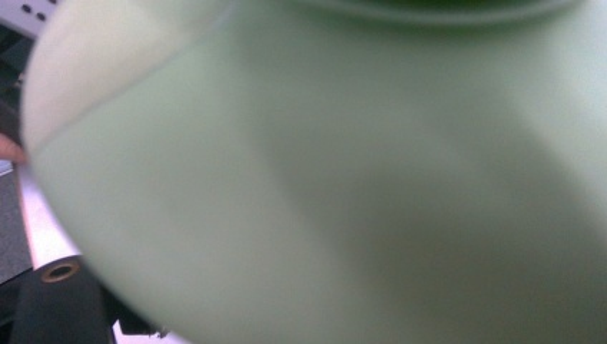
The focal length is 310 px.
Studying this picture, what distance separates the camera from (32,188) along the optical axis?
0.871 ft

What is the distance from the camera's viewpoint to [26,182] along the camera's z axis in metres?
0.269
